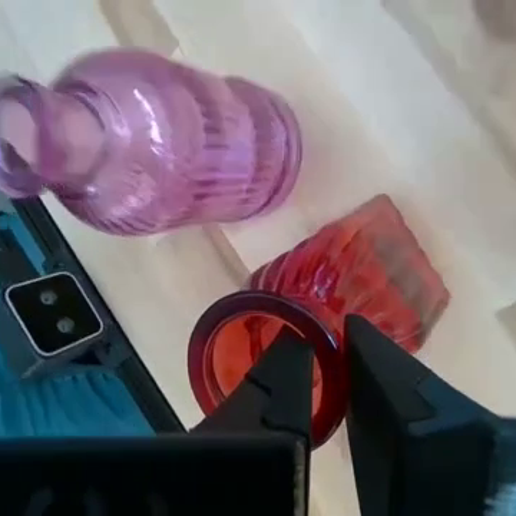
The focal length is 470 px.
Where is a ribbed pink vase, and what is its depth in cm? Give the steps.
Location: (158, 142)
Edge pixels: (106, 231), (157, 55)
Apparent size = sqrt((157 - 106)^2 + (231 - 55)^2) = 183 px
Physical size ≈ 5.8 cm
Distance = focal length * physical size / apparent size = 470 * 5.8 / 183 = 14.9 cm
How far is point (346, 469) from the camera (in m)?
0.242
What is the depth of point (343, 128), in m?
0.209
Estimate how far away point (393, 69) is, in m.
0.196
